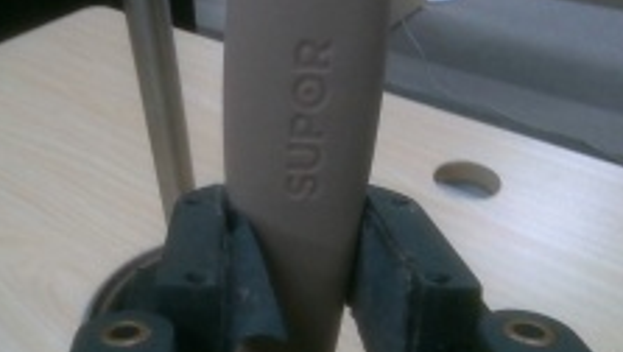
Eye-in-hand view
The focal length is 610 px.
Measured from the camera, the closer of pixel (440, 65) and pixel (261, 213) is pixel (261, 213).
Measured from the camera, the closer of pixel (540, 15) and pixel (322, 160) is pixel (322, 160).
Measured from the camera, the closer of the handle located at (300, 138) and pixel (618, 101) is the handle located at (300, 138).
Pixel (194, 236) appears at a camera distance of 86 mm.
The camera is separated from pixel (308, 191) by 91 mm.
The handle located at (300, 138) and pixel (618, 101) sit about 1903 mm from each other.
